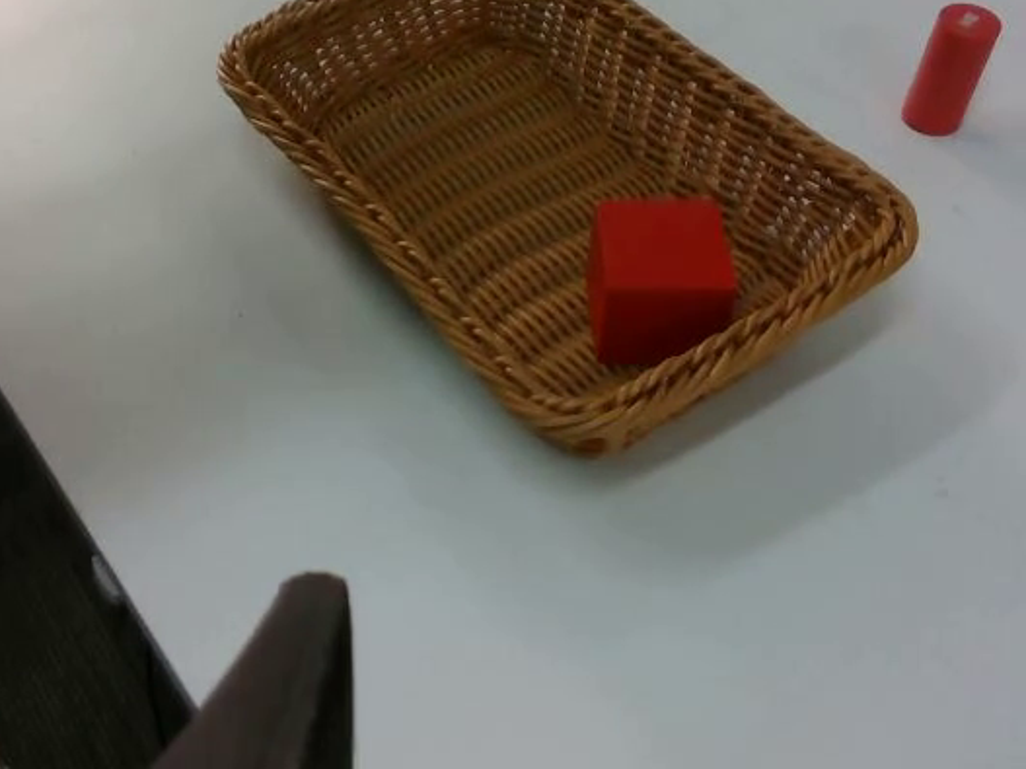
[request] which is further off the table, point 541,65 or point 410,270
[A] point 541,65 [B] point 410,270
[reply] [B]
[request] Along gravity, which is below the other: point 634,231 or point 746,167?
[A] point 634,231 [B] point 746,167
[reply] [B]
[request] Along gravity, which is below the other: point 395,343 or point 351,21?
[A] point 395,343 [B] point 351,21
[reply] [A]
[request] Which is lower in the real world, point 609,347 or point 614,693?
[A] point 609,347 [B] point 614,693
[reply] [B]
